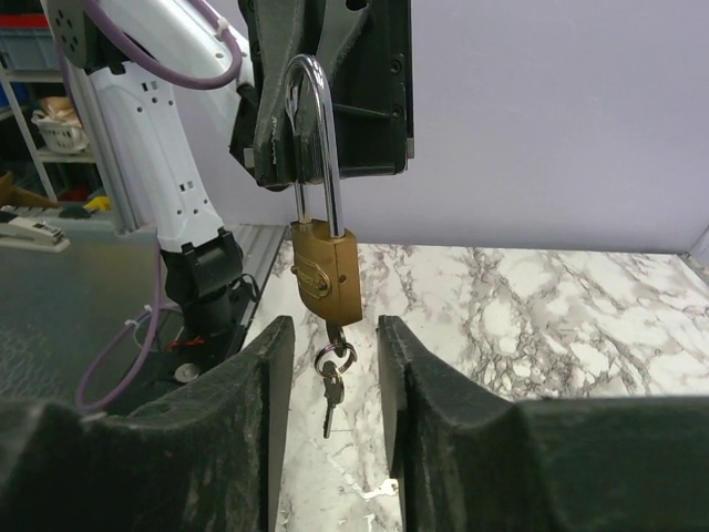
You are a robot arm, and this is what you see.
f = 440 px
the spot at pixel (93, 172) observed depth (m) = 2.55
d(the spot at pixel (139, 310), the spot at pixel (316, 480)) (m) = 0.37
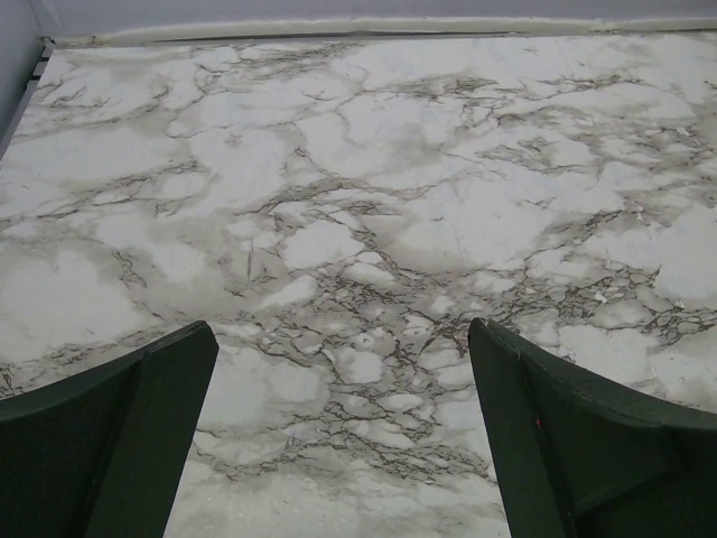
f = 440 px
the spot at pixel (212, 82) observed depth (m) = 0.41
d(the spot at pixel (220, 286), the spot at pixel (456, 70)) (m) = 0.31
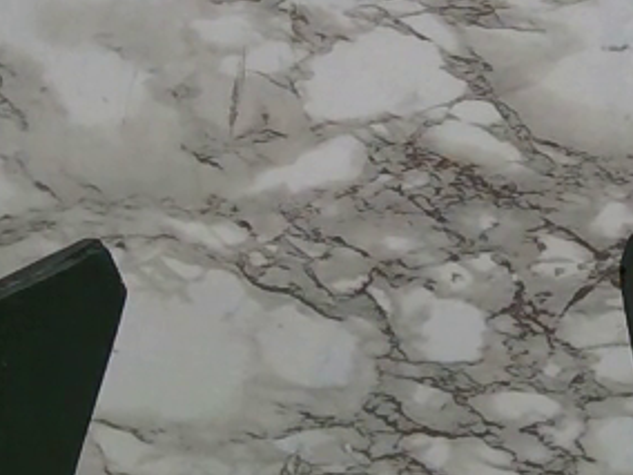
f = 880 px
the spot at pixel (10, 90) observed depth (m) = 0.32
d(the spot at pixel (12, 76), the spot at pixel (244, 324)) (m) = 0.13
